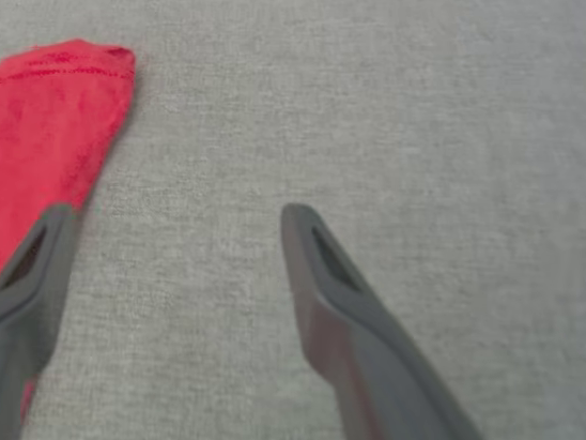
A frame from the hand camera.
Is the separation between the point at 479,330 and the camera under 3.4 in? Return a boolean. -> False
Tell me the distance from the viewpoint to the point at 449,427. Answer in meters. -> Around 0.072 m.
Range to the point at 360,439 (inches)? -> The depth is 3.0 in.
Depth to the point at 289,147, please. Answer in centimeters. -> That's 21.3 cm.
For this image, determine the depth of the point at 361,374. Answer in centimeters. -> The camera is 7.9 cm from the point at 361,374.
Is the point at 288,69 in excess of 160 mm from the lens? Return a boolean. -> True
